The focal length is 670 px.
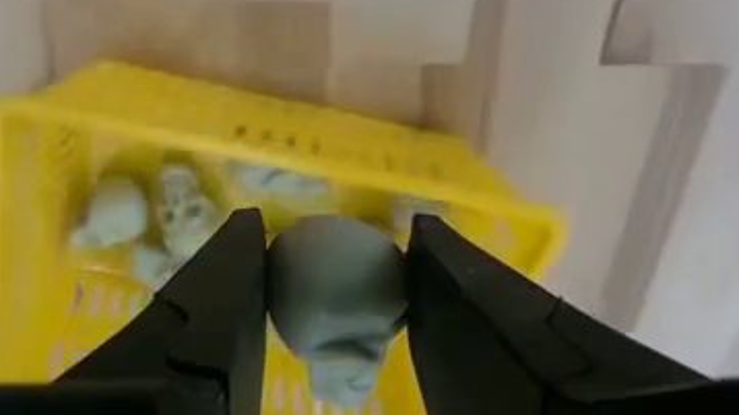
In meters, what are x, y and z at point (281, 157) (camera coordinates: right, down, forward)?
(-0.022, -0.012, 0.166)

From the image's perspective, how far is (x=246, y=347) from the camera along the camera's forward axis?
0.232ft

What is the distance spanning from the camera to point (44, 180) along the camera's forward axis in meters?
0.189

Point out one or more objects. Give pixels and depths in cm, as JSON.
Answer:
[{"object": "yellow bin", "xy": [50, 143], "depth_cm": 18.5}, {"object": "tan-grey skull trinket", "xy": [337, 294], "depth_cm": 9.9}]

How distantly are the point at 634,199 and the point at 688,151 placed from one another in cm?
2.4

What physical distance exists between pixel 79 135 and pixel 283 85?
0.068m

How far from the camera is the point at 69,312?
23.0 centimetres

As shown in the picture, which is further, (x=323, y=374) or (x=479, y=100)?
(x=479, y=100)

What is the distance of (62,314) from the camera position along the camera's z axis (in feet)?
0.749

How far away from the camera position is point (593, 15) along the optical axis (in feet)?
0.697

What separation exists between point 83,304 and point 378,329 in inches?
6.71

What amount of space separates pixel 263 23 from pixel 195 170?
56 millimetres

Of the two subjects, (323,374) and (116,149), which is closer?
(323,374)

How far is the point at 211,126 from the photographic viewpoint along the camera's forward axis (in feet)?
0.557

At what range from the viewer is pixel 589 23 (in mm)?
214

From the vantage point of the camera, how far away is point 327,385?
0.109 meters

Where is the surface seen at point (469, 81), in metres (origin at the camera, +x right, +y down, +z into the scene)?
(0.032, -0.041, 0.221)

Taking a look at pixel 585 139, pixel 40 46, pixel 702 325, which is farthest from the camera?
pixel 702 325
